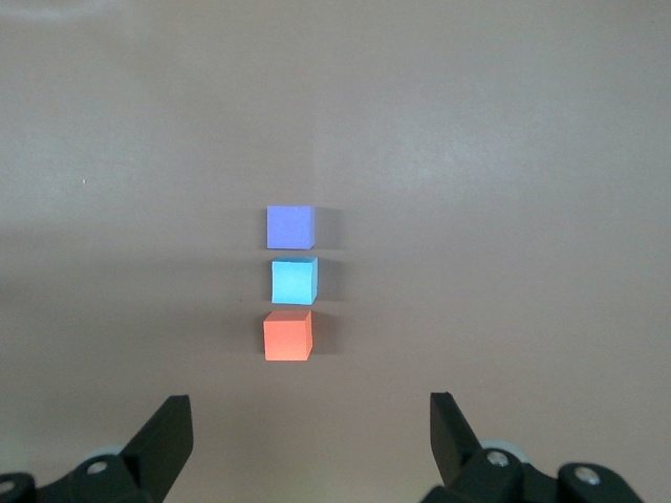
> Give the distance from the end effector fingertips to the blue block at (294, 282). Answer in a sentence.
Measured at the fingertips, my distance to the blue block at (294, 282) is 42.5 centimetres.
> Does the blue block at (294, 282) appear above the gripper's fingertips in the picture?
Yes.
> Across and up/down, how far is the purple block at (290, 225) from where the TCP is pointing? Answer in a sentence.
Relative to where the gripper currently aims, the purple block at (290, 225) lies 5.2 centimetres left and 5.0 centimetres up.
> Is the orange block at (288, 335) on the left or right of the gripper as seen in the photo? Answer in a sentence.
Horizontally, the orange block at (288, 335) is offset from the gripper to the left.
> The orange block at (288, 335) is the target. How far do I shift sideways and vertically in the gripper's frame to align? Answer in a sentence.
To line the gripper up with the orange block at (288, 335) in its own frame, it should move 5.7 centimetres left and 11.1 centimetres down.
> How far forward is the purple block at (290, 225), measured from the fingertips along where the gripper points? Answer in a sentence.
Ignoring sideways offset, the purple block at (290, 225) is ahead of the fingertips along the gripper's pointing direction by 41.8 centimetres.
